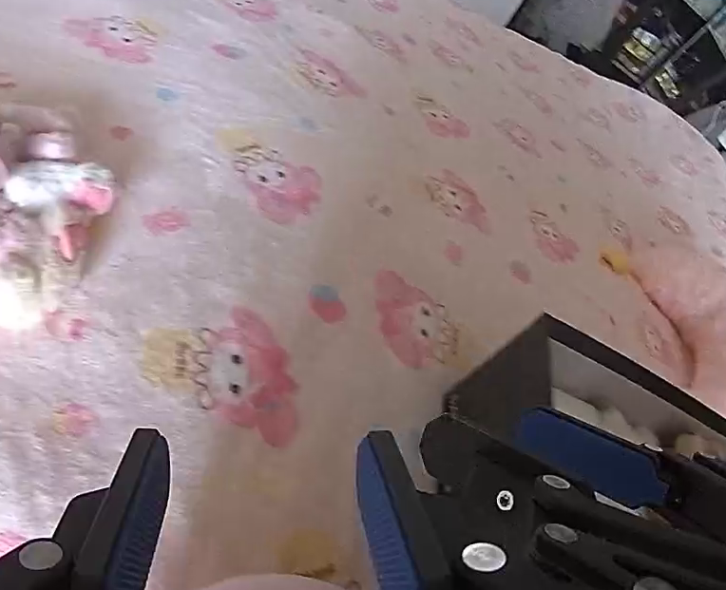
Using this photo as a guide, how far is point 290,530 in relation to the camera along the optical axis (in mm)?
300

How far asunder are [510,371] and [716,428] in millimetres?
243

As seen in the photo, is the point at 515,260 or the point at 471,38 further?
the point at 471,38

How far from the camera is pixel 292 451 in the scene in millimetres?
330

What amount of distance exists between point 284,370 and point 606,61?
2065 mm

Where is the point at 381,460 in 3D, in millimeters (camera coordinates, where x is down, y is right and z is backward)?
(31, 4, -108)

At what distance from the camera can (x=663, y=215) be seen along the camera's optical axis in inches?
36.83

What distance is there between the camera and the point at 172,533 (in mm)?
264

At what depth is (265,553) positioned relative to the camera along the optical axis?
0.933 feet

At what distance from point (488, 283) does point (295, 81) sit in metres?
0.286

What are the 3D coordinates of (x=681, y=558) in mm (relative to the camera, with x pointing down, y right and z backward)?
(53, 68, -99)

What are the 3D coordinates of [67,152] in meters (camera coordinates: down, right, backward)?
(-0.088, -0.176, -0.313)

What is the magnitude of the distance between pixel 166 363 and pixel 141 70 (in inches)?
11.44

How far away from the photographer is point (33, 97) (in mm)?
379

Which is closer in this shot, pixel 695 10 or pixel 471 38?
pixel 471 38

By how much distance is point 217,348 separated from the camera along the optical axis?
346mm

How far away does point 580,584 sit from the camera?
85 millimetres

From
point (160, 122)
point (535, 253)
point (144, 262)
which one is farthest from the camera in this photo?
point (535, 253)

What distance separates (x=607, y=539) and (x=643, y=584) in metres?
0.032

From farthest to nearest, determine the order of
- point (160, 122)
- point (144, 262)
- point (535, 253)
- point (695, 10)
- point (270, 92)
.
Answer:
point (695, 10)
point (535, 253)
point (270, 92)
point (160, 122)
point (144, 262)

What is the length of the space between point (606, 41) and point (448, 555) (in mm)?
2234

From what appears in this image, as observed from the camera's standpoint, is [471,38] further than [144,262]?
Yes

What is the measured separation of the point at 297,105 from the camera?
55.6 centimetres
